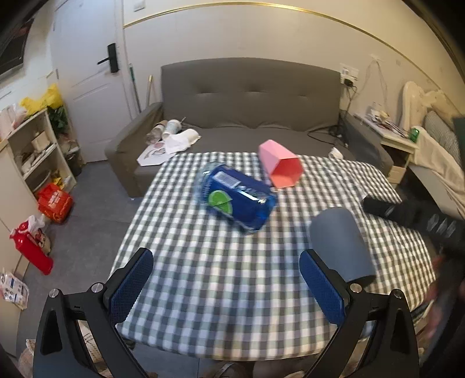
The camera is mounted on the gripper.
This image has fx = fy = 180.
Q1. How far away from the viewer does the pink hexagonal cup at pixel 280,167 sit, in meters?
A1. 0.312m.

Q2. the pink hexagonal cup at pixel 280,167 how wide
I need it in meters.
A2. 0.063m.

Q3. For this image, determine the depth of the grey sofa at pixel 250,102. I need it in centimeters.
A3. 95.1cm.

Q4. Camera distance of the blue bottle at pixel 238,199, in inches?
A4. 8.8in.

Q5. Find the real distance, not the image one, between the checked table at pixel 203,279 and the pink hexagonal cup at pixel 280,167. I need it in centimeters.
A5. 22.9cm.

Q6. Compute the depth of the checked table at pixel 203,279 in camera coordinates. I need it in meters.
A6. 0.202m.

